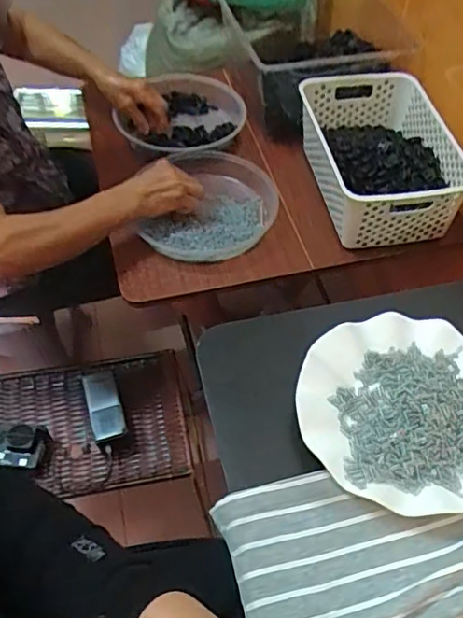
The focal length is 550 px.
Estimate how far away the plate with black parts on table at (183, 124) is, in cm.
99.5
